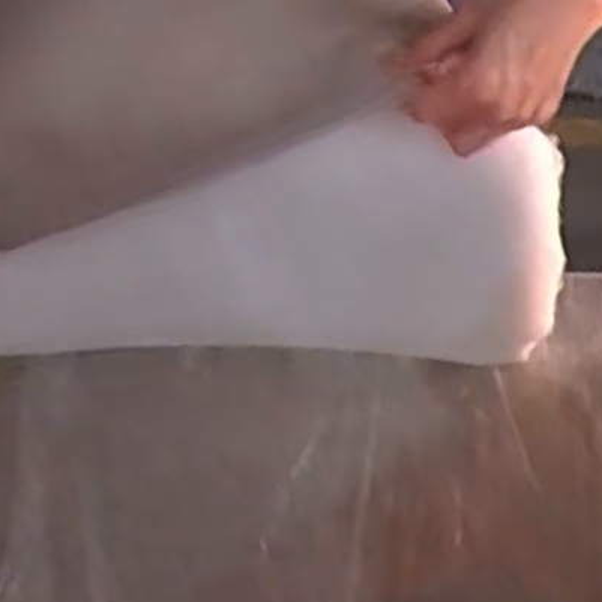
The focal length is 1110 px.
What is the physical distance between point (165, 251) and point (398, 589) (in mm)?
283

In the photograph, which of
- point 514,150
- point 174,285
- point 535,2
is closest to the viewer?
point 535,2

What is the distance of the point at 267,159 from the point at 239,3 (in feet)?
0.406

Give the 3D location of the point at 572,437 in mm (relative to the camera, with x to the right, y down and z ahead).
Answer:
(199, 100, 799)

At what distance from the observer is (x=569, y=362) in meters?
0.851

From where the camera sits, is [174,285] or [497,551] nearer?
[497,551]

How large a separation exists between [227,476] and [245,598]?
3.57 inches

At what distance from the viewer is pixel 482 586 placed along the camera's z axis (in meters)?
0.734

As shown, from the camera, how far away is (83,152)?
86.6 centimetres

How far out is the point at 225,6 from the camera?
0.786 metres

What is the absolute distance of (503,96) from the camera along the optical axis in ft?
2.231

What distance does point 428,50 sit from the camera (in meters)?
0.738

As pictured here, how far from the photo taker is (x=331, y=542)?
76.0 cm

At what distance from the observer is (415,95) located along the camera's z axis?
704 millimetres

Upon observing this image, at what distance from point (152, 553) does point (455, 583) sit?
20.4 centimetres

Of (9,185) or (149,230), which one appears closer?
(149,230)

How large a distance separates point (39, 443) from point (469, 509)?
31.4cm

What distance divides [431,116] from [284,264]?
0.166 m

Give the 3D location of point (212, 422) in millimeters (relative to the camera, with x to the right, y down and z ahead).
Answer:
(-64, 89, 830)

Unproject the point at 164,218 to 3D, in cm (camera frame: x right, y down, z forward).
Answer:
(-9.1, -5.6, 77.3)

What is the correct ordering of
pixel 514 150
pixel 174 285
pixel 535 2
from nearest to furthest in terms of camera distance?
pixel 535 2 → pixel 514 150 → pixel 174 285

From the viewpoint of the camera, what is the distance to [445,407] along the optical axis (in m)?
0.820

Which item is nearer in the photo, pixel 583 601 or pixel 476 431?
pixel 583 601
